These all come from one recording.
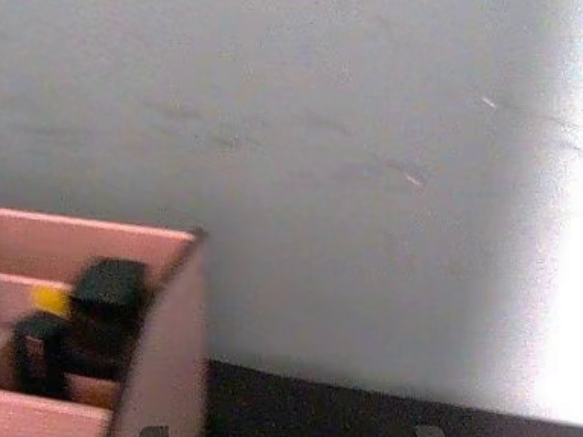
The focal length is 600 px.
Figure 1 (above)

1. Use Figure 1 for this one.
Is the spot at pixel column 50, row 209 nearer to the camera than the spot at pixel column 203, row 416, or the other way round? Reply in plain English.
Closer: the spot at pixel column 203, row 416
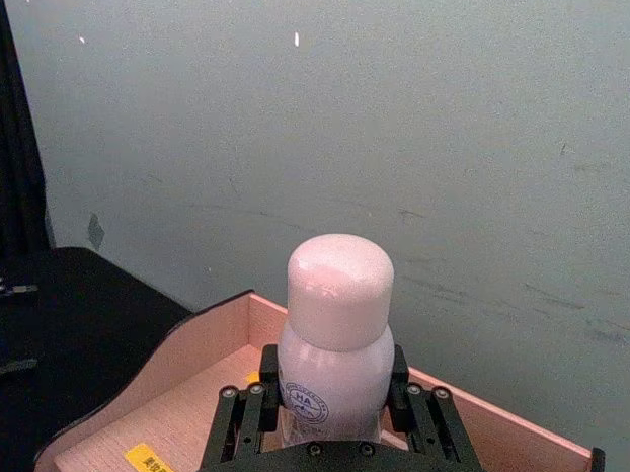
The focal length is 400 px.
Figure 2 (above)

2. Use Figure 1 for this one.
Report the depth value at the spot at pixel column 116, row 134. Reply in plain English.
Approximately 40.1 cm.
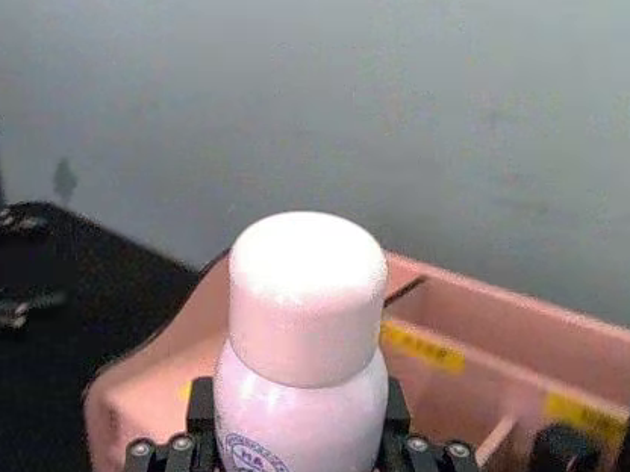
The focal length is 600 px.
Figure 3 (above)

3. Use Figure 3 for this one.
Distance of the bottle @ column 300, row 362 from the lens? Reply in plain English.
11.9 cm or so.
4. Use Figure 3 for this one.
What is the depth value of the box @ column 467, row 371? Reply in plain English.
Roughly 32.0 cm from the viewpoint.
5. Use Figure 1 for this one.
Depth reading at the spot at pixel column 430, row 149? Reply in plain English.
About 37.4 cm from the camera.
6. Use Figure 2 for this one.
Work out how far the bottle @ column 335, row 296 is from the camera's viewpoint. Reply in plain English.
Roughly 11.5 cm.
